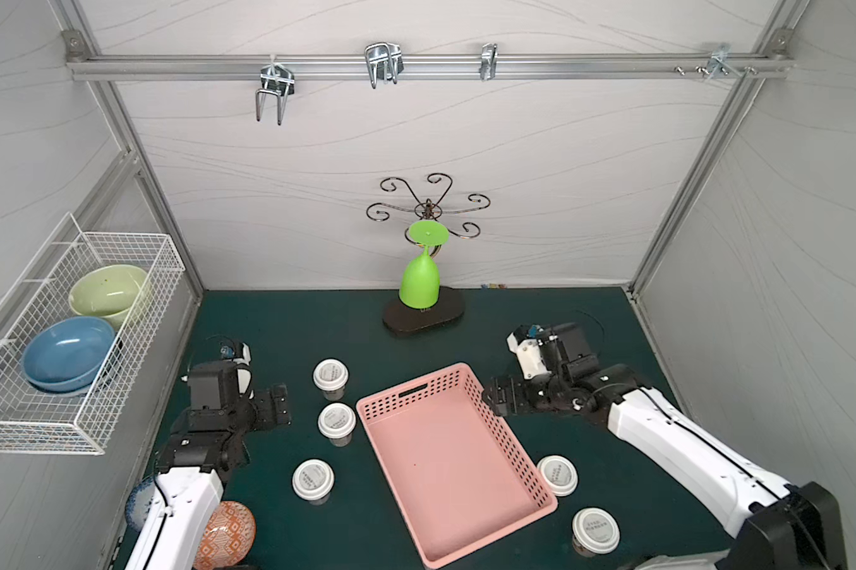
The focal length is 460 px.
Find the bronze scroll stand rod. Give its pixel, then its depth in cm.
(433, 214), 94.0 cm
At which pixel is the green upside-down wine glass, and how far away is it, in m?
(419, 279), 0.924 m
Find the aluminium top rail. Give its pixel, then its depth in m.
(79, 65), 0.786 m
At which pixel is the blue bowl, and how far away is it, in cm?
(66, 355), 66.4 cm
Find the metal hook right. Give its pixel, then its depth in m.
(719, 59), 0.782 m
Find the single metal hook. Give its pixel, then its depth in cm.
(488, 64), 79.9 cm
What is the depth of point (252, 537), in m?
0.797
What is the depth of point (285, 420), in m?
0.751
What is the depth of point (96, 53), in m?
0.815
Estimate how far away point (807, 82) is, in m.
0.776
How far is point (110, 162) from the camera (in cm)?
90.8
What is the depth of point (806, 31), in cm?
77.7
